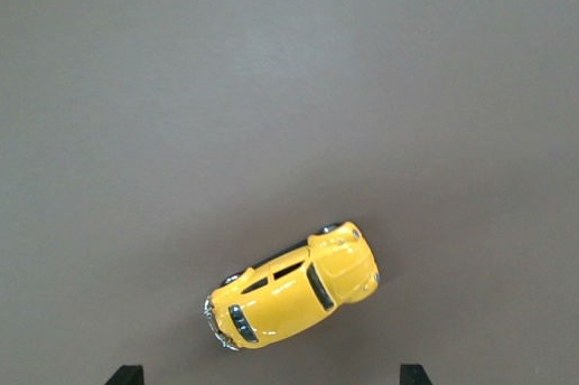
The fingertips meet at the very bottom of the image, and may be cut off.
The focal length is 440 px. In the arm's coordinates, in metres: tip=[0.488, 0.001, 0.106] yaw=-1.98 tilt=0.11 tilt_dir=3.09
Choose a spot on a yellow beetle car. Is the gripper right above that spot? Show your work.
Yellow beetle car: at (288, 292)
Where the gripper would land: (276, 289)
Gap right in the picture ≈ 0.006 m
Gap up in the picture ≈ -0.002 m
Picture right, in the arm's axes = (cos(yaw), sin(yaw)) = (cos(-1.98), sin(-1.98)) = (-0.398, -0.917)
Picture up, in the arm's axes = (-sin(yaw), cos(yaw)) = (0.917, -0.398)
Move = gap right × picture right + gap up × picture up = 0.006 × (-0.398, -0.917) + (-0.002) × (0.917, -0.398) = (-0.004, -0.005) m
Goal = tip + move = (0.488, 0.001) + (-0.004, -0.005) = (0.484, -0.004) m
Distance to move = √((-0.004)² + (-0.005)²) = 0.006 m
Lined up (within 0.02 m)? 0.006 < 0.02, so yes
